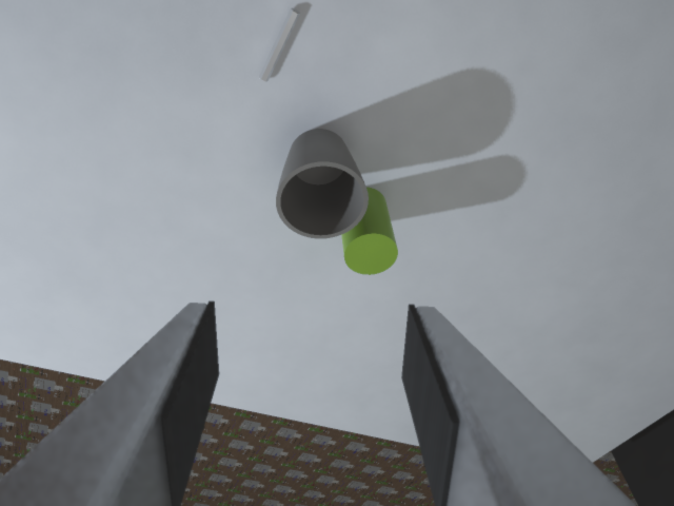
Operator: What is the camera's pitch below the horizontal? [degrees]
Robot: 50
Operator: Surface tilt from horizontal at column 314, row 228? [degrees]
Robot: 84
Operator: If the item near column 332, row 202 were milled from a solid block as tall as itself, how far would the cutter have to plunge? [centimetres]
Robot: 4.4
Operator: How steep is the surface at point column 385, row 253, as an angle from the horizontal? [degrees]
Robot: 0
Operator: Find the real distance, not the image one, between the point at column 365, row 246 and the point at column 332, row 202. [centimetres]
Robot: 3.4
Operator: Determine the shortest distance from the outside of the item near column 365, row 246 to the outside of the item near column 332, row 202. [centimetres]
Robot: 0.8
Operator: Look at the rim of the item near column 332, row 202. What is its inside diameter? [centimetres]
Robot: 4.5
